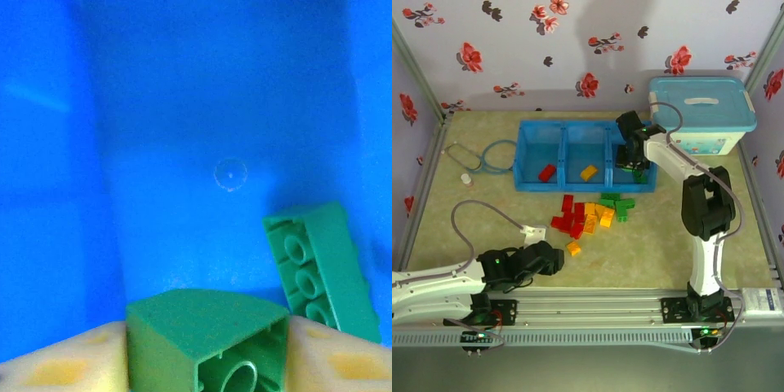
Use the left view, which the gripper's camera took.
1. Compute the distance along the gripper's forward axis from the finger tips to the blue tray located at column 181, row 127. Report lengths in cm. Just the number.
9.7
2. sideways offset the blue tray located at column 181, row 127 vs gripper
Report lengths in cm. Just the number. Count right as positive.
-1.1
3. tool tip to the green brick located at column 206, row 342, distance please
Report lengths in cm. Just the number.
2.0
